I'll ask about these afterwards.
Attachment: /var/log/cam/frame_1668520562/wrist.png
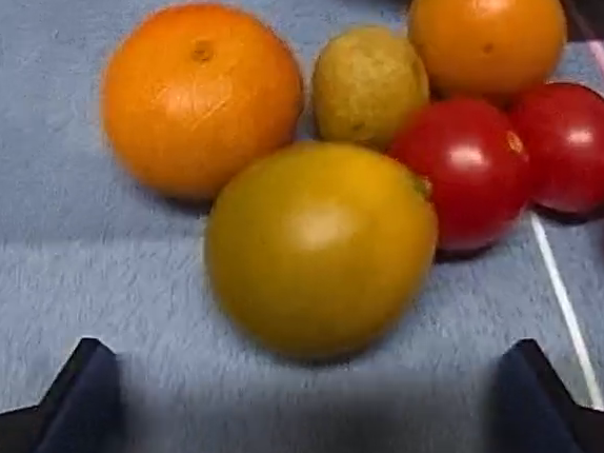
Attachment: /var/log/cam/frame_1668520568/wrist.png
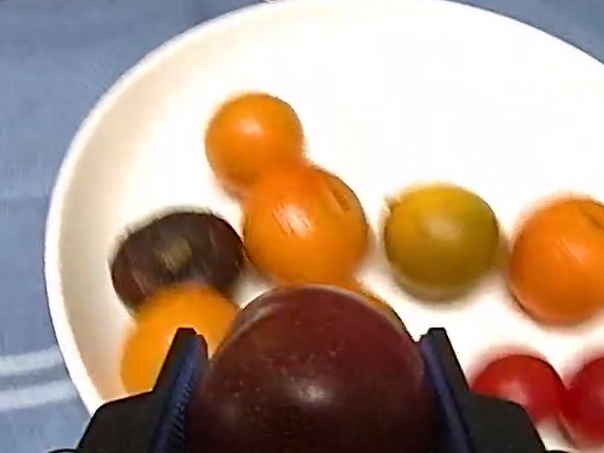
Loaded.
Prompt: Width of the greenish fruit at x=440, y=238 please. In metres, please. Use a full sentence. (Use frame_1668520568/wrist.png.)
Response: The width across the greenish fruit at x=440, y=238 works out to 0.038m.

